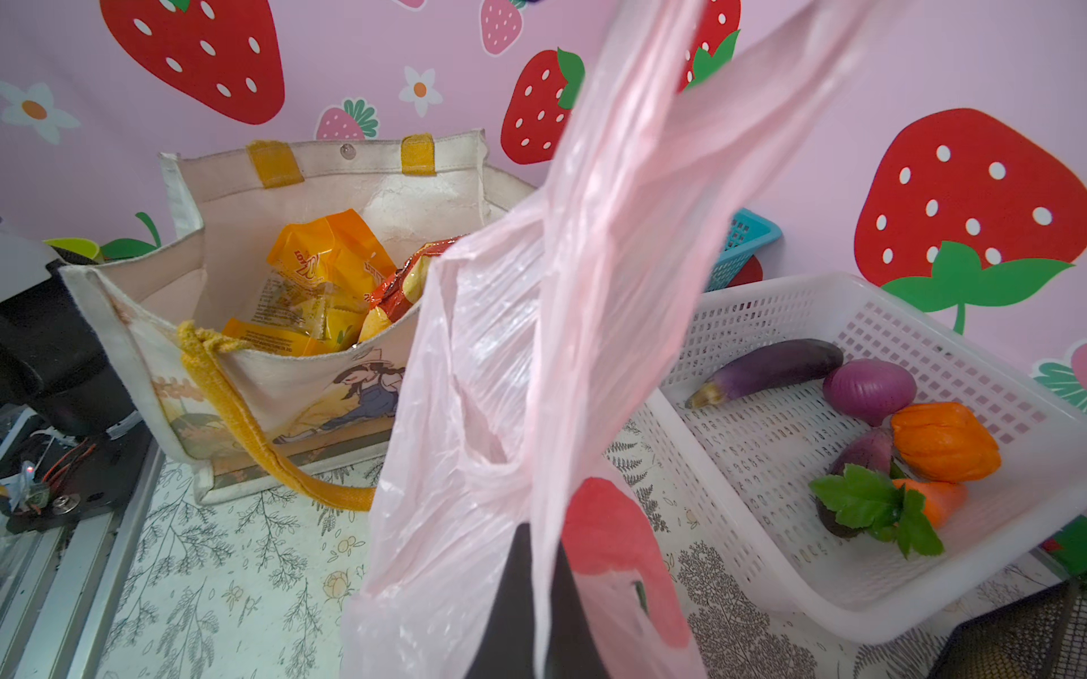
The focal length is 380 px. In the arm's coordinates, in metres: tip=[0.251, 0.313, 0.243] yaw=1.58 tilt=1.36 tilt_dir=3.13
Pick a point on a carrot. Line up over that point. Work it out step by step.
Carrot: pixel (945, 496)
Spot straight below the gripper: below the picture
Error right in the picture ≈ 0.362 m
Error up in the picture ≈ 0.120 m
Picture right, in the arm's axes = (cos(yaw), sin(yaw)) = (cos(1.58), sin(1.58)) = (-0.009, 1.000)
Picture up, in the arm's axes = (-sin(yaw), cos(yaw)) = (-1.000, -0.009)
Move = error right * picture right + error up * picture up = 0.362 * (-0.009, 1.000) + 0.120 * (-1.000, -0.009) = (-0.123, 0.361) m
Target = tip + move = (0.251, 0.313) + (-0.123, 0.361) = (0.128, 0.674) m
Distance to move = sqrt((-0.123)^2 + 0.361^2) = 0.381 m
Lined up before moving (within 0.02 m)? 0.381 >= 0.02, so no
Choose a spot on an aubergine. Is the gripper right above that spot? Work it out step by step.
Aubergine: pixel (794, 361)
Spot straight below the gripper: below the picture
Error right in the picture ≈ 0.316 m
Error up in the picture ≈ 0.270 m
Picture right, in the arm's axes = (cos(yaw), sin(yaw)) = (cos(1.58), sin(1.58)) = (-0.009, 1.000)
Picture up, in the arm's axes = (-sin(yaw), cos(yaw)) = (-1.000, -0.009)
Move = error right * picture right + error up * picture up = 0.316 * (-0.009, 1.000) + 0.270 * (-1.000, -0.009) = (-0.273, 0.314) m
Target = tip + move = (0.251, 0.313) + (-0.273, 0.314) = (-0.022, 0.627) m
Distance to move = sqrt((-0.273)^2 + 0.314^2) = 0.416 m
Lined up (within 0.02 m)? 0.416 >= 0.02, so no
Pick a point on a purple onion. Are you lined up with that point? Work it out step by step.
Purple onion: pixel (869, 387)
Spot straight below the gripper: below the picture
Error right in the picture ≈ 0.360 m
Error up in the picture ≈ 0.221 m
Picture right, in the arm's axes = (cos(yaw), sin(yaw)) = (cos(1.58), sin(1.58)) = (-0.009, 1.000)
Picture up, in the arm's axes = (-sin(yaw), cos(yaw)) = (-1.000, -0.009)
Move = error right * picture right + error up * picture up = 0.360 * (-0.009, 1.000) + 0.221 * (-1.000, -0.009) = (-0.224, 0.358) m
Target = tip + move = (0.251, 0.313) + (-0.224, 0.358) = (0.027, 0.671) m
Distance to move = sqrt((-0.224)^2 + 0.358^2) = 0.422 m
Lined up (within 0.02 m)? 0.422 >= 0.02, so no
